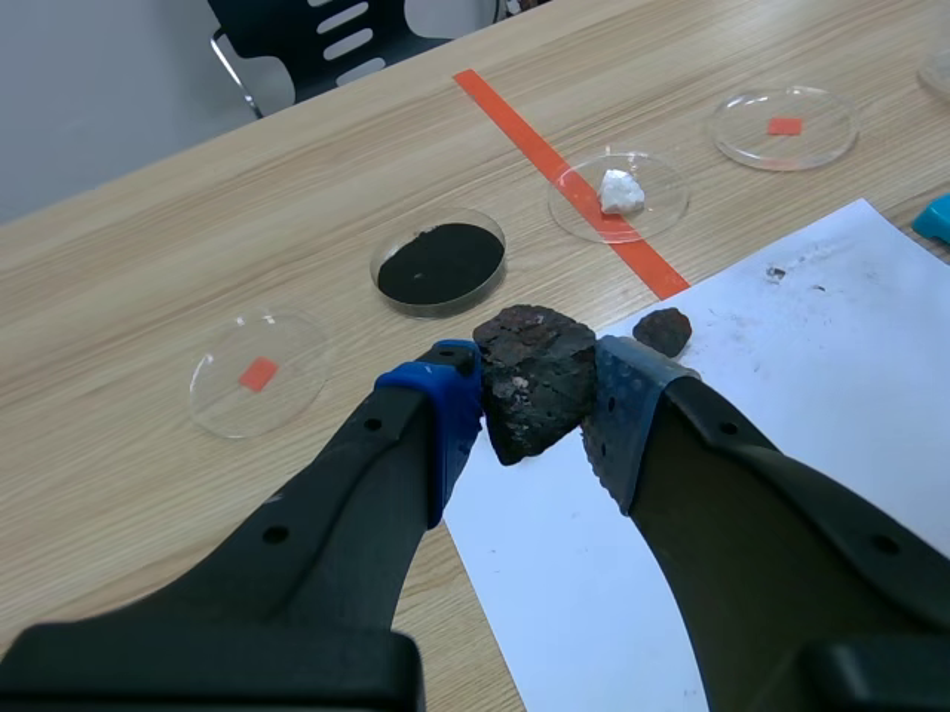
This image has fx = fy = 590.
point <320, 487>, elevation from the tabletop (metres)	0.18
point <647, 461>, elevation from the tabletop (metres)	0.15
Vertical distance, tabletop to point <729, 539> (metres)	0.16
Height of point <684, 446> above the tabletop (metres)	0.16
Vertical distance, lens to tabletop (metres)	0.26
